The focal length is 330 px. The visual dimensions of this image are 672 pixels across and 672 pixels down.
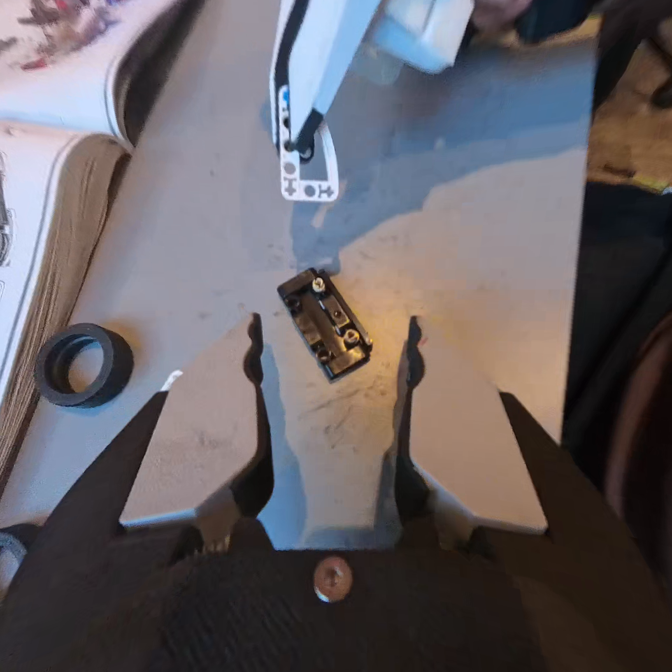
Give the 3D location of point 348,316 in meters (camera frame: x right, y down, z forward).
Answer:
(0.006, -0.009, 0.166)

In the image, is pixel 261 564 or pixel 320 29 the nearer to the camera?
pixel 261 564

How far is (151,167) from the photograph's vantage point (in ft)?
0.70

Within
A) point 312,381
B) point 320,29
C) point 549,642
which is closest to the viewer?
point 549,642

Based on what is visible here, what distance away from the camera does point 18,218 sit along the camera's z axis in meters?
0.17

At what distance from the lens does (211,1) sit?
0.25m

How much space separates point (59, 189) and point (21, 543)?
0.17 m

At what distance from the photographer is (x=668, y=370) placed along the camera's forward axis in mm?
199

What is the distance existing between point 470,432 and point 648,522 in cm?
17.6

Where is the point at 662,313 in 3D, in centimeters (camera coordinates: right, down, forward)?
(22.8, -1.5, 23.3)

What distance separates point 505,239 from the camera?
7.05 inches

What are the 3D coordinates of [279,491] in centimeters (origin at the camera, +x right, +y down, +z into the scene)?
(-2.7, 7.4, 15.2)

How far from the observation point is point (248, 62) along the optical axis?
0.762ft

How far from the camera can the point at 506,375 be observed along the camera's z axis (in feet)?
0.52

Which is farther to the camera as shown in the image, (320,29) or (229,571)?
(320,29)

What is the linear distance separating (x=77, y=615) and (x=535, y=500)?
7.9 cm

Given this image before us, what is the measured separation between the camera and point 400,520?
0.14 meters

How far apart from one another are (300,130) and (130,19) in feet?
0.65

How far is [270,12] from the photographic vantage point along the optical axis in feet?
0.80

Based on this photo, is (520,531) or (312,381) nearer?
(520,531)

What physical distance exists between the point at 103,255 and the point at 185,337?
0.08 metres

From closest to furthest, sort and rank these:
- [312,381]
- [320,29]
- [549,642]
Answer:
[549,642] → [320,29] → [312,381]

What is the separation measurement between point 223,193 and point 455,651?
221 millimetres
